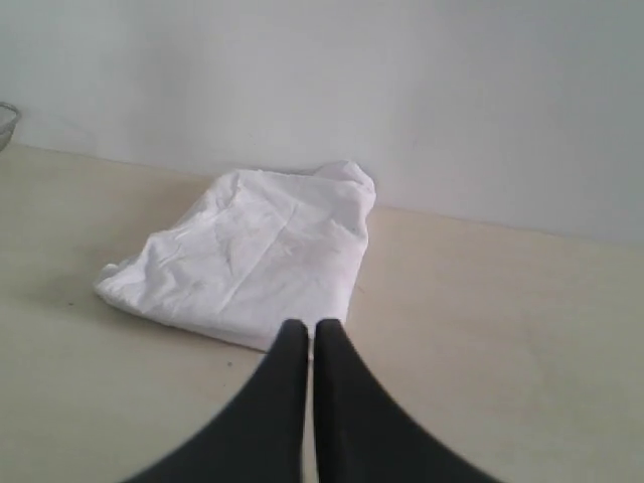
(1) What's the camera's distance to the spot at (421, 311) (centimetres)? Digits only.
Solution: 47.7
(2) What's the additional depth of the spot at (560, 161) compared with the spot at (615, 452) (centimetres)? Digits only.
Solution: 25.1
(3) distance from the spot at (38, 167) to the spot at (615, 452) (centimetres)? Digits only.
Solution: 75.5
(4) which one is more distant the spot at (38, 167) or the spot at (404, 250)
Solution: spot at (38, 167)
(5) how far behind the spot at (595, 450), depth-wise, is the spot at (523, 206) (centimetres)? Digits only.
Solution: 29.3
